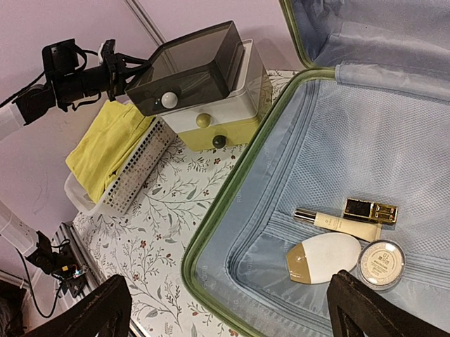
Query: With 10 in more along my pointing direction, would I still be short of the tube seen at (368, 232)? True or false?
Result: false
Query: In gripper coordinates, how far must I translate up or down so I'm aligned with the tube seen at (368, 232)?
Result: The gripper's vertical error to the tube seen at (368, 232), expressed in its own frame, is 10.7 cm down.
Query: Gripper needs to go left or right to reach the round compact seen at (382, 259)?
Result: Right, no doubt.
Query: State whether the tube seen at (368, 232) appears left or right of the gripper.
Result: Looks like right.
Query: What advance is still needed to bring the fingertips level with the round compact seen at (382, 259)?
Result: 9.8 cm along the approach axis.
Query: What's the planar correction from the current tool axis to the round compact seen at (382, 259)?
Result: Move the gripper 18.4 cm to the right and 10.9 cm down.
